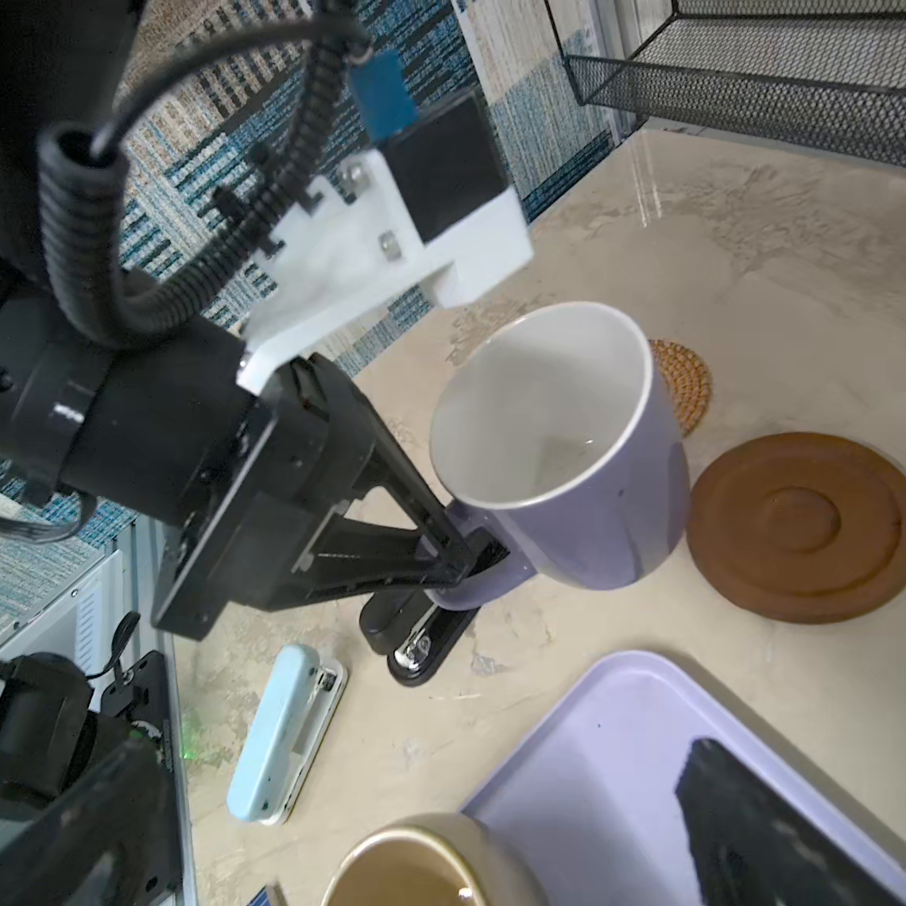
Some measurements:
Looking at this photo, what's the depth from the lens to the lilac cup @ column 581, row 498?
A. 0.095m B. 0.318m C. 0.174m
C. 0.174m
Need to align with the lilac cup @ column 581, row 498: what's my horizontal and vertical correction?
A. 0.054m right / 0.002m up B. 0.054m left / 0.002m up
A. 0.054m right / 0.002m up
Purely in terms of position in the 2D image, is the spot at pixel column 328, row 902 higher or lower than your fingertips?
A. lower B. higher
A. lower
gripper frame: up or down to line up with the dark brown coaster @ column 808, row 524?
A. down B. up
A. down
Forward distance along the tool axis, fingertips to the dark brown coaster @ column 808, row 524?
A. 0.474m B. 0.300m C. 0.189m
C. 0.189m
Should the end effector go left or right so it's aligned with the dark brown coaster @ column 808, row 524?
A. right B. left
A. right
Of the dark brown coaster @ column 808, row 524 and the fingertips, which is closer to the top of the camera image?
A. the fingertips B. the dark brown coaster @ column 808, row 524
B. the dark brown coaster @ column 808, row 524
